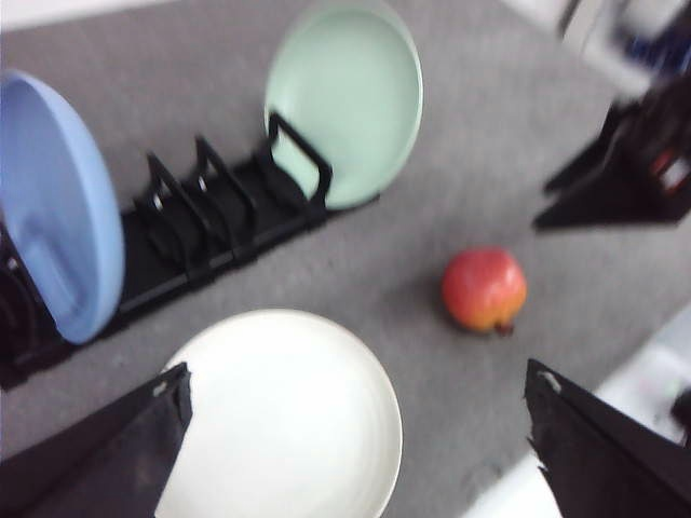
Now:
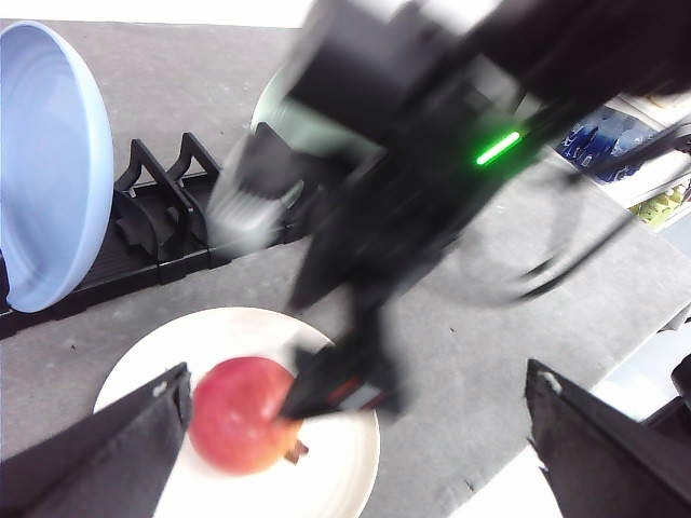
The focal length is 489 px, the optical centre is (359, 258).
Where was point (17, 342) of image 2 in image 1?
[73, 364]
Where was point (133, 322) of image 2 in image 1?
[171, 333]
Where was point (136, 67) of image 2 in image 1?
[152, 55]
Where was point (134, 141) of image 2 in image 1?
[148, 155]
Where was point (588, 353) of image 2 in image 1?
[632, 318]
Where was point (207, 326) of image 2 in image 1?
[237, 335]
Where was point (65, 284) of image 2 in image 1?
[97, 324]
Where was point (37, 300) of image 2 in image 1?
[80, 331]
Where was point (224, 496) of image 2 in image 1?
[261, 496]
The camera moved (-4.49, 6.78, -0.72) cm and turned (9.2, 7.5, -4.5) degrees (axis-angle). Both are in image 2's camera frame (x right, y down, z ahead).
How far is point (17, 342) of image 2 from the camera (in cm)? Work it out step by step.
Same point in image 1: (73, 364)
Lens distortion: small
With the camera's turn undone = (73, 364) rotated by (-9.2, -7.5, 4.5) degrees = (-50, 435)
Disparity in y = 435 − 342 = 93 px
Pixels from centre = 435 − 258 = 177 px
Depth = (focal length × move down − pixels from centre × move ahead) ÷ disparity = (489 × 6.78 − 177 × (-0.72)) ÷ 93 = (3315.42 − (-127.44)) ÷ 93 = 3442.86 ÷ 93 = 37.0 cm
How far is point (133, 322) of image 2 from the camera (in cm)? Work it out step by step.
Same point in image 1: (171, 333)
Lens distortion: small
With the camera's turn undone = (171, 333) rotated by (-9.2, -7.5, 4.5) degrees = (75, 404)
Disparity in y = 404 − 322 = 82 px
Pixels from centre = 404 − 258 = 146 px
Depth = (focal length × move down − pixels from centre × move ahead) ÷ disparity = (489 × 6.78 − 146 × (-0.72)) ÷ 82 = (3315.42 − (-105.12)) ÷ 82 = 3420.54 ÷ 82 = 41.7 cm
